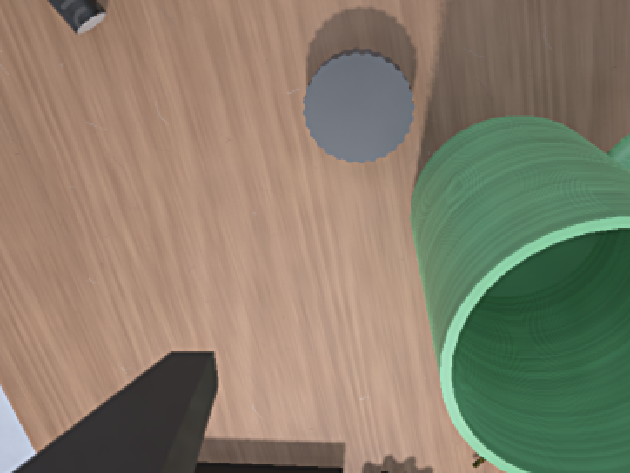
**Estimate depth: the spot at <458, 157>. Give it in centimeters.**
20.3 cm from the camera.

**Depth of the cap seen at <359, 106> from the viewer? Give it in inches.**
Around 8.2 in.

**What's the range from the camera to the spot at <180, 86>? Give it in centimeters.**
I'd estimate 22.6 cm.

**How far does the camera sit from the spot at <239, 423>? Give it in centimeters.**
I'd say 30.2 cm.

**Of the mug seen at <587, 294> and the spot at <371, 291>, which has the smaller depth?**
The mug seen at <587, 294> is the nearer one.

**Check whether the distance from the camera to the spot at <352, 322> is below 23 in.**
Yes.

